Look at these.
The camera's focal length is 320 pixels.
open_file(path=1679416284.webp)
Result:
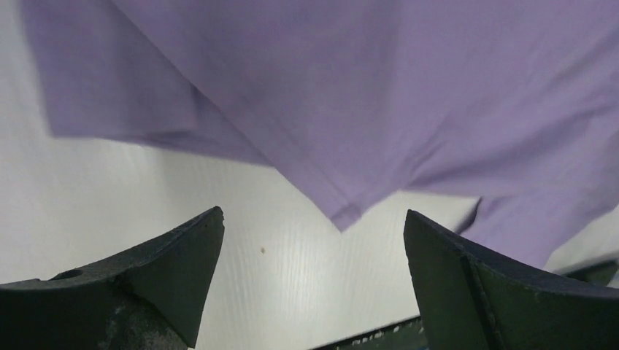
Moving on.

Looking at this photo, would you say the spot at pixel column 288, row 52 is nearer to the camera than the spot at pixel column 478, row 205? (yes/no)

yes

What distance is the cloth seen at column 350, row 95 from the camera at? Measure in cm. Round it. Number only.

20

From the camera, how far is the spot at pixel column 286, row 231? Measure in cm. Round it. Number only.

24

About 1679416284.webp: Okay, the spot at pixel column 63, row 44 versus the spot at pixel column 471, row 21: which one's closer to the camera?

spot at pixel column 63, row 44

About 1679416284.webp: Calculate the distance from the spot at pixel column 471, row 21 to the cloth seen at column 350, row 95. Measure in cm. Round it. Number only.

9

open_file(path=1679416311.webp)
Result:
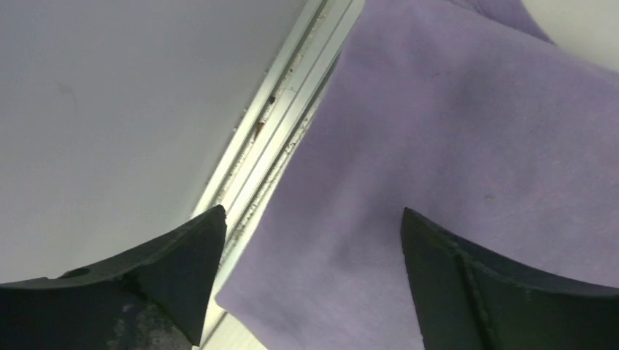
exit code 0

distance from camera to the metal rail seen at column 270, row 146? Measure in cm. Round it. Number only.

21

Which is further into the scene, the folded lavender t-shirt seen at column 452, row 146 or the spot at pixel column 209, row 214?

folded lavender t-shirt seen at column 452, row 146

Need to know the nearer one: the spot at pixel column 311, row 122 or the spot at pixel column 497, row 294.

spot at pixel column 497, row 294

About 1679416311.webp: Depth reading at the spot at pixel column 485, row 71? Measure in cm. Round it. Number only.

15

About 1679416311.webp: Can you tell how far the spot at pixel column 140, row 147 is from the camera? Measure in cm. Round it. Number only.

18

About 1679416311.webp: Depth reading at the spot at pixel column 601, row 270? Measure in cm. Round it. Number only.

15

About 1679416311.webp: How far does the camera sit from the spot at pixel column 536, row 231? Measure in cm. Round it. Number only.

15

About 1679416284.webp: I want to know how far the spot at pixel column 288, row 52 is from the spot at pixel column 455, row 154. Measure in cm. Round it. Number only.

16

